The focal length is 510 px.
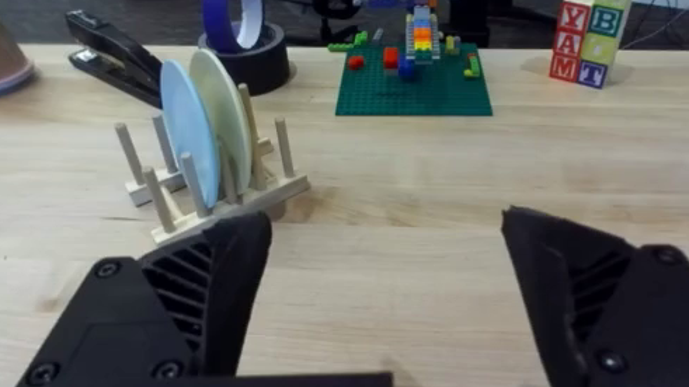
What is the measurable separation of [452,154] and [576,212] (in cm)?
11.9

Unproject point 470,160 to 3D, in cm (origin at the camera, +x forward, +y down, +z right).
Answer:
(45.6, -3.0, 11.4)

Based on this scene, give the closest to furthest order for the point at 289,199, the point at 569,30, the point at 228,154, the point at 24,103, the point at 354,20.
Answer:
the point at 228,154 < the point at 289,199 < the point at 569,30 < the point at 24,103 < the point at 354,20

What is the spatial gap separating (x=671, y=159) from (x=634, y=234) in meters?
0.115

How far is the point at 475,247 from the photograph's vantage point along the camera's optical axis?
377 mm

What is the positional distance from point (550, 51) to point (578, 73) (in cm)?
8.1

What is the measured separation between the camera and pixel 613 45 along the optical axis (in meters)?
0.498

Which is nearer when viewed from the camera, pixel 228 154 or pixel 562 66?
pixel 228 154

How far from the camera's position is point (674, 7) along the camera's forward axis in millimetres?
2506

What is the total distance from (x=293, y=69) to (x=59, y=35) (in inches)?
108.85

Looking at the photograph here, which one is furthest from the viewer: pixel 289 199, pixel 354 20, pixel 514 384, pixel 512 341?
pixel 354 20

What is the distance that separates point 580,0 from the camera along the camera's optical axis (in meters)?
0.492

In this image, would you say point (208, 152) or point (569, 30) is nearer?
point (208, 152)

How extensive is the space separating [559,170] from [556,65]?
0.167 m

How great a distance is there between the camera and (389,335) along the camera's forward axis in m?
0.328

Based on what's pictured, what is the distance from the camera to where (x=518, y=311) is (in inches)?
13.08

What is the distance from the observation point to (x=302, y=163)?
18.46 inches

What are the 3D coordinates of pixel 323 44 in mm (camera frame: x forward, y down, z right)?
(2233, -652, -90)

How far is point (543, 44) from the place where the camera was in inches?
94.04

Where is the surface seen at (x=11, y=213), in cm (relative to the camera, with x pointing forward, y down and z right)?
(44.4, 1.6, -27.2)

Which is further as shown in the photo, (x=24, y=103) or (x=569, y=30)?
(x=24, y=103)

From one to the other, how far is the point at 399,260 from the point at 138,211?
220 millimetres

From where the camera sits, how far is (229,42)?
52.8 cm
